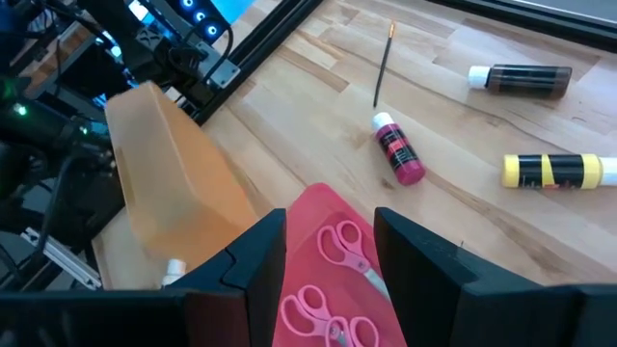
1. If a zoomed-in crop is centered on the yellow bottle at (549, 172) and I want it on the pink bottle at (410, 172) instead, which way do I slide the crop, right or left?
Left.
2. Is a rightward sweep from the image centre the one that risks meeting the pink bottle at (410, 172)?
Yes.
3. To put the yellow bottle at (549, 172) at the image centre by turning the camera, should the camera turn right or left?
Right.
